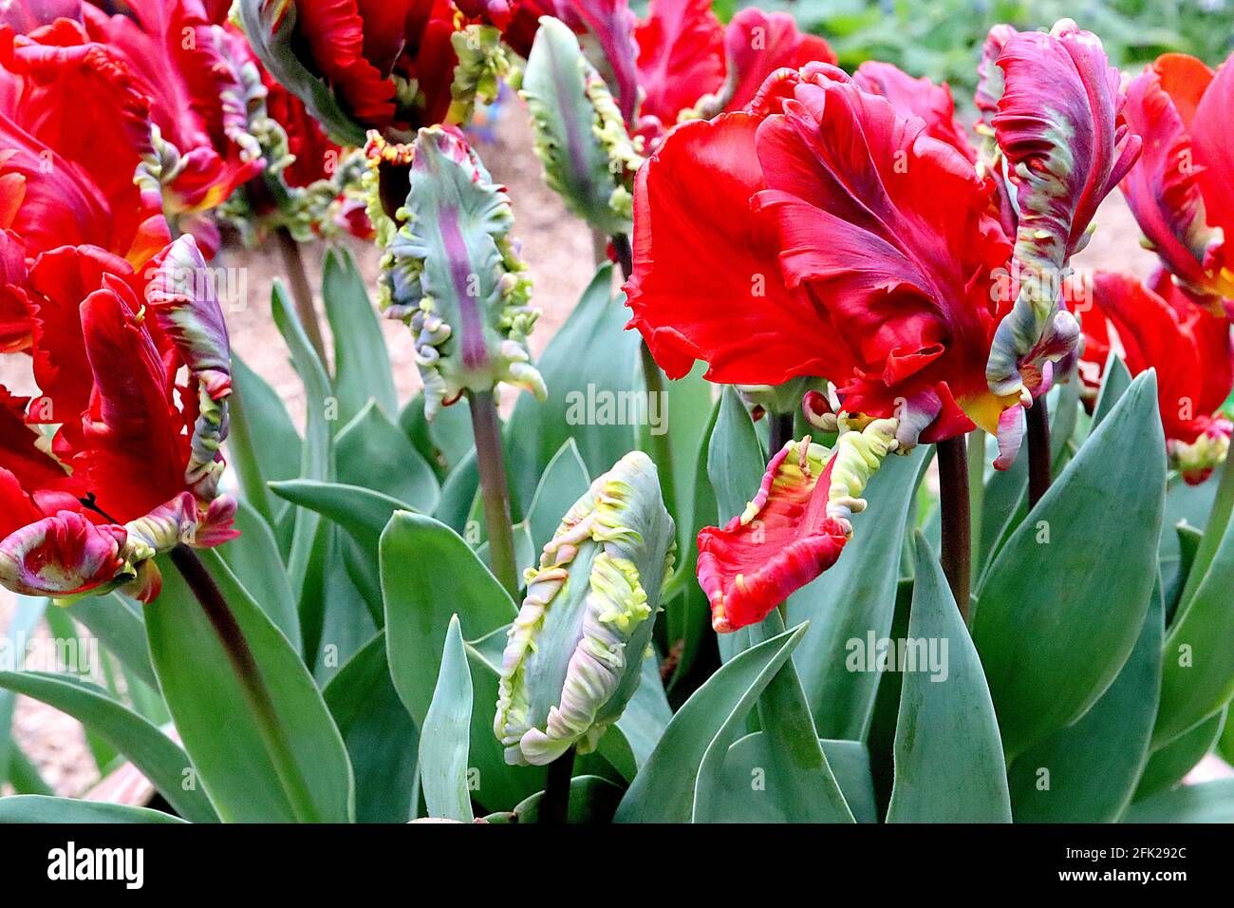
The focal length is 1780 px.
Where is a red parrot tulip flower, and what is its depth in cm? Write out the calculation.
Location: (819, 292)
Opposite edges: (794, 588), (825, 65)
Size in pixels = √((825 - 794)² + (588 - 65)²) = 524 px
True size ≈ 10.9 cm
Depth = focal length · true size / size in pixels = 1780 · 10.9 / 524 = 37.0 cm
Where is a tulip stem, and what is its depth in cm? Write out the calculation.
Location: (653, 391)
Opposite edges: (621, 234), (675, 513)
Size in pixels = √((675 - 621)² + (513 - 234)²) = 284 px
True size ≈ 8.6 cm
Depth = focal length · true size / size in pixels = 1780 · 8.6 / 284 = 53.9 cm
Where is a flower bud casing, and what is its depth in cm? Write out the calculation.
Location: (585, 616)
Opposite edges: (531, 763), (646, 456)
Size in pixels = √((646 - 531)² + (763 - 456)²) = 328 px
True size ≈ 6.8 cm
Depth = focal length · true size / size in pixels = 1780 · 6.8 / 328 = 36.9 cm
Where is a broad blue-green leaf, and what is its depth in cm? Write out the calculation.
Location: (1076, 578)
Opposite edges: (1010, 756), (1154, 374)
Size in pixels = √((1154 - 1010)² + (756 - 374)²) = 408 px
True size ≈ 10.4 cm
Depth = focal length · true size / size in pixels = 1780 · 10.4 / 408 = 45.4 cm
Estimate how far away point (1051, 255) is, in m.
0.36
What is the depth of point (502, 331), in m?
0.45
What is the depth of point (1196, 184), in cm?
44.4
